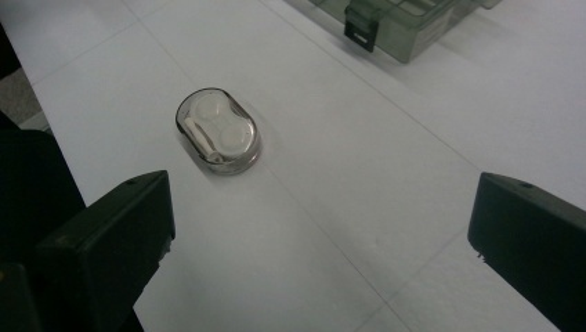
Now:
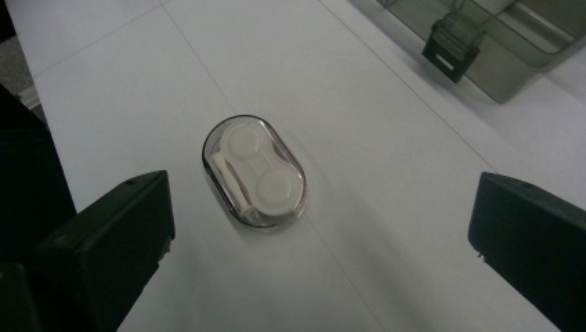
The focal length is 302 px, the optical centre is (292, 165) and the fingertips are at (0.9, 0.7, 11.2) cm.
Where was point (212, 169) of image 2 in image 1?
[184, 129]
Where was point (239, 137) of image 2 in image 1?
[204, 104]
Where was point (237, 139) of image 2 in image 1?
[202, 105]
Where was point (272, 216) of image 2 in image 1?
[232, 157]
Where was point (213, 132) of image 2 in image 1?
[183, 103]
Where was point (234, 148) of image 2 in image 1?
[201, 113]
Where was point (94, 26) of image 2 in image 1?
[83, 42]
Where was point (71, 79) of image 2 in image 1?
[65, 83]
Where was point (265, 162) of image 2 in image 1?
[225, 120]
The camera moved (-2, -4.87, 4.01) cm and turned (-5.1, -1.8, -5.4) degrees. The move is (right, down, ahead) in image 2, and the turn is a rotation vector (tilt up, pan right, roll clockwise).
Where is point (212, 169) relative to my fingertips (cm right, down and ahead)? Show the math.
Same point in image 1: (184, 129)
Lens distortion: small
Without the rotation = (184, 129) rotated by (5.1, 1.8, 5.4) degrees = (198, 92)
Disparity in y = 92 - 169 = -77 px
Pixels from centre = 92 - 165 = -73 px
Depth = (focal length × move down - pixels from centre × move ahead) / disparity = (302 × (-4.87) - (-73) × 4.01) / (-77) = (-1470.74 - (-292.73)) / (-77) = -1178.01 / (-77) = 15.3 cm
Right of the camera = (x - centre x) × depth / focal length = (212 - 292) × 15.3 / 302 = -4.1 cm
Down from the camera = (y - centre y) × depth / focal length = (169 - 165) × 15.3 / 302 = 0.2 cm
Offset = (right, down, depth) - fingertips = (-4.1, 0.2, 15.3) - (0.9, 0.7, 11.2) = (-5.0, -0.5, 4.1) cm
Would the fingertips close on that exact spot? no
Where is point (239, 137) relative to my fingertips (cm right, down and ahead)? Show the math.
Same point in image 1: (204, 104)
Lens distortion: small
Without the rotation = (204, 104) rotated by (5.1, 1.8, 5.4) degrees = (220, 68)
Disparity in y = 68 - 137 = -69 px
Pixels from centre = 68 - 165 = -97 px
Depth = (focal length × move down - pixels from centre × move ahead) / disparity = (302 × (-4.87) - (-97) × 4.01) / (-69) = (-1470.74 - (-388.97)) / (-69) = -1081.77 / (-69) = 15.7 cm
Right of the camera = (x - centre x) × depth / focal length = (239 - 292) × 15.7 / 302 = -2.8 cm
Down from the camera = (y - centre y) × depth / focal length = (137 - 165) × 15.7 / 302 = -1.5 cm
Offset = (right, down, depth) - fingertips = (-2.8, -1.5, 15.7) - (0.9, 0.7, 11.2) = (-3.7, -2.2, 4.5) cm
Would the fingertips close on that exact spot? no
